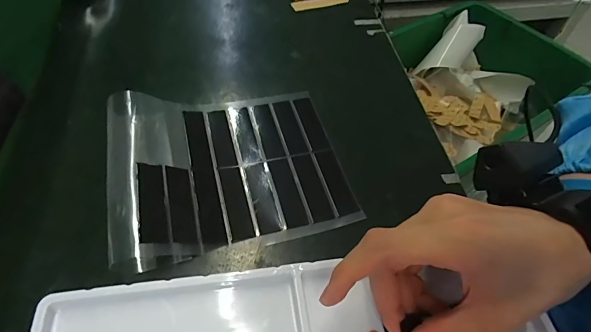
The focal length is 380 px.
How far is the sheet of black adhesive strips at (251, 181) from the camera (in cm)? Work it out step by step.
Edges: (106, 215), (365, 215)
True span ≈ 22.0 cm
Apparent span = 365 − 106 = 259 px
Depth = focal length × true span ÷ apparent span = 380 × 22.0 ÷ 259 = 32.3 cm
